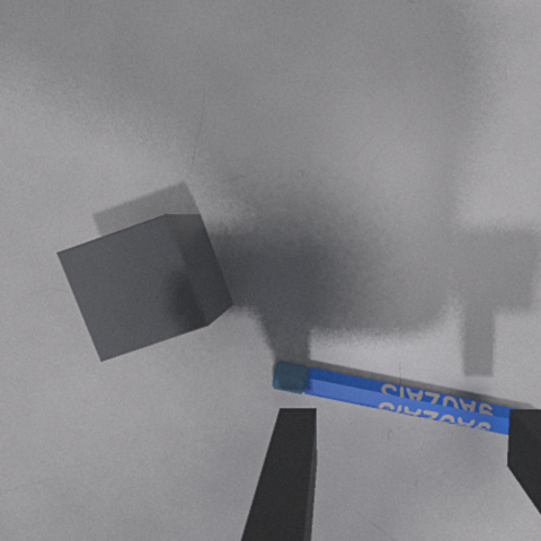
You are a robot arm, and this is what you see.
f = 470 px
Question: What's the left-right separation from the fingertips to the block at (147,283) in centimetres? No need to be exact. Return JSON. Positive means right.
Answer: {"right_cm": -7}

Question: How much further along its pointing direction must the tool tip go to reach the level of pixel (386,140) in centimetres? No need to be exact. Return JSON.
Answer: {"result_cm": 4}

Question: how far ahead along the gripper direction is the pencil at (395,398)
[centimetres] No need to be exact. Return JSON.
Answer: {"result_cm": 3}

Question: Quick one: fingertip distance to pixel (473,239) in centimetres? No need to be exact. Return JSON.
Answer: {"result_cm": 6}

